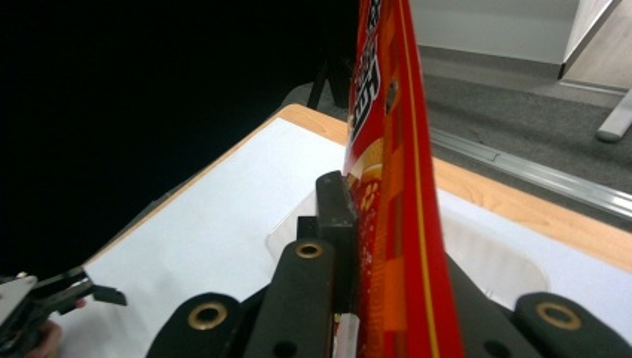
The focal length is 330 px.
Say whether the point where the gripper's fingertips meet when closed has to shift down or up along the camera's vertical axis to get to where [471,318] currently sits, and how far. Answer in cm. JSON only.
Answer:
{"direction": "down", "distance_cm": 1.7}

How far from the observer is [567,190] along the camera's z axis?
1.037m

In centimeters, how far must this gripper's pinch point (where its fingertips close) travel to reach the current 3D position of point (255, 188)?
43.9

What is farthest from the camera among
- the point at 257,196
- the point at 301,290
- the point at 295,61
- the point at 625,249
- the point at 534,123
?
the point at 295,61

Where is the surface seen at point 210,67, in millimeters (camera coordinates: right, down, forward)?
(-374, -396, 1157)

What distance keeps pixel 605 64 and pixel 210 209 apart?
1.616 meters

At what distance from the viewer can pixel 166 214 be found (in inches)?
21.87

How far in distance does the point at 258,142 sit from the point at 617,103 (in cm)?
134.7

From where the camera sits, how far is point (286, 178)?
1.751ft

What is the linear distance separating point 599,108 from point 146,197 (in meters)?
1.691

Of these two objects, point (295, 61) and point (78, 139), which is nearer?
point (78, 139)

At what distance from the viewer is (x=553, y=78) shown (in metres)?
1.375

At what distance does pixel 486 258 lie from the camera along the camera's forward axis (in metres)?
0.294

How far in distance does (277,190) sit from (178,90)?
764 millimetres

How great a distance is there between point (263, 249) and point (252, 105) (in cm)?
102.1

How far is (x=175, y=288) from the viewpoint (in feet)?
1.473

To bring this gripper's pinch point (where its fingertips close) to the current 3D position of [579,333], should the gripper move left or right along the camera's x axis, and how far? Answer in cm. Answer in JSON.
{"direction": "right", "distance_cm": 3.4}

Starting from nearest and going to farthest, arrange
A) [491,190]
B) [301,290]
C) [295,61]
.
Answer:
[301,290], [491,190], [295,61]

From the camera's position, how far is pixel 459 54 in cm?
167.0

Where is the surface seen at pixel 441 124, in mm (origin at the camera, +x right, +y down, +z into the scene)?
(542, -232, 1387)

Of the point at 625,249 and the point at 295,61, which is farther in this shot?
the point at 295,61

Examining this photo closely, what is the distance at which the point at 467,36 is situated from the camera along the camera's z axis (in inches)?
60.24

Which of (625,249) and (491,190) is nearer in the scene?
(625,249)

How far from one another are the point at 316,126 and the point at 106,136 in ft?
2.322

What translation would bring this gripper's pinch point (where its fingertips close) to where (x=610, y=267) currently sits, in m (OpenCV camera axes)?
(0.283, 0.082, 0.206)

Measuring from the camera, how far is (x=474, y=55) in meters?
1.622

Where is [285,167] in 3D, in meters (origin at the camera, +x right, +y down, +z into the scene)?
(-0.051, -0.018, 0.552)
